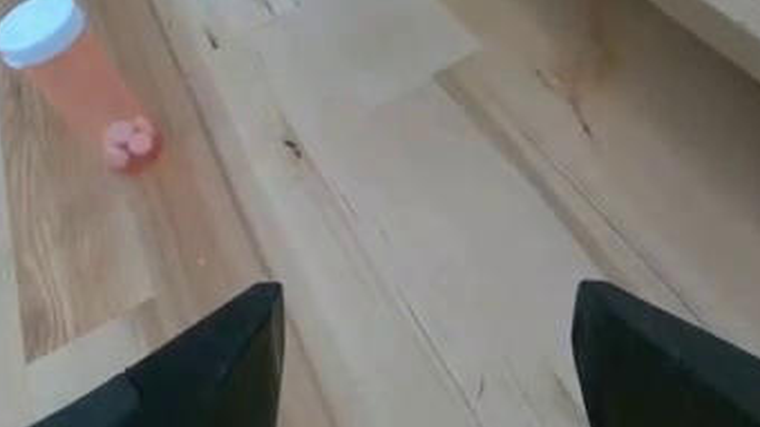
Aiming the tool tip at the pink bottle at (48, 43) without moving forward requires 106mm to the left and 20mm up.
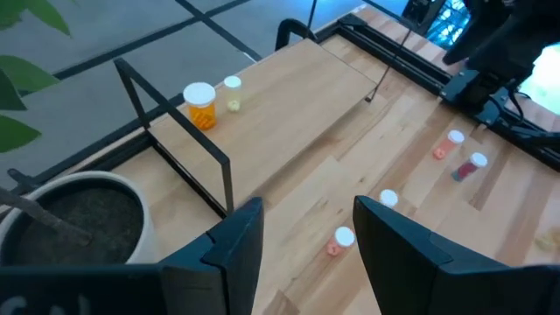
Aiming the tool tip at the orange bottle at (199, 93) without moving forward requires 136mm to the left and 6mm up.
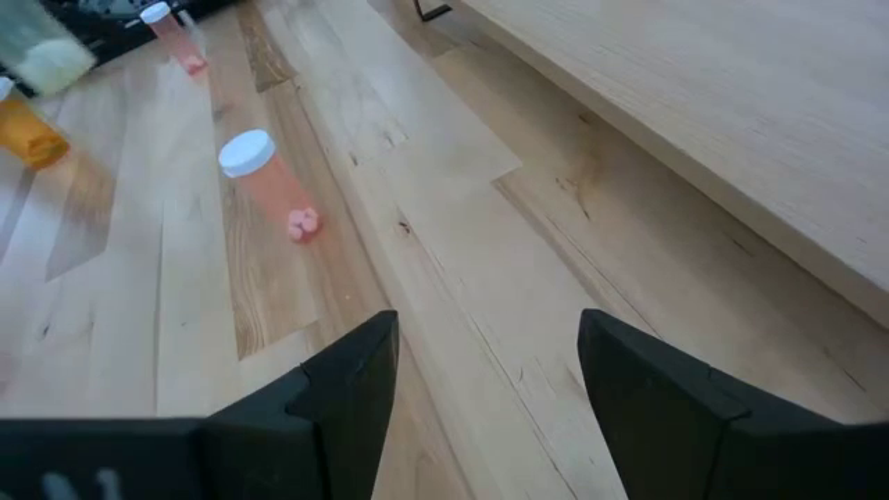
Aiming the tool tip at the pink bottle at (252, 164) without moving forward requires 106mm to the left and 18mm up.
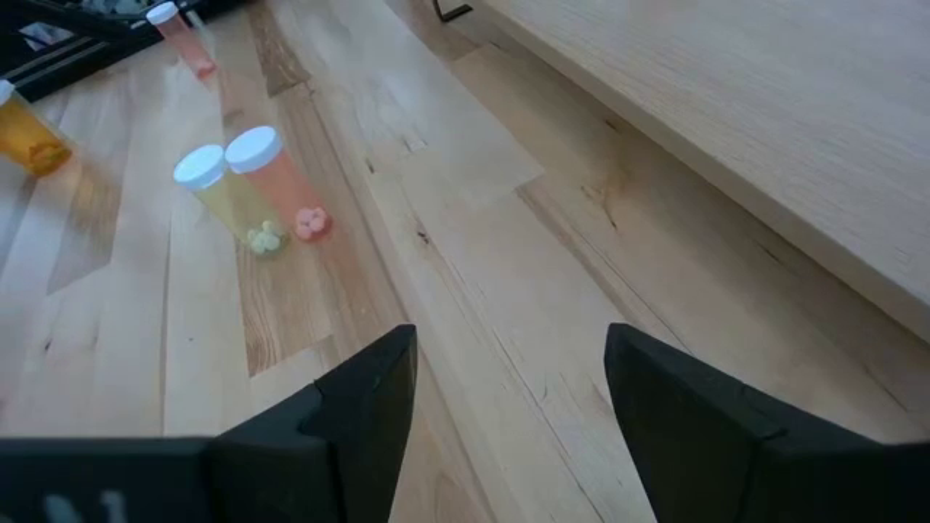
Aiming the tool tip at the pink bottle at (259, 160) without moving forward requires 110mm to the left and 23mm up.
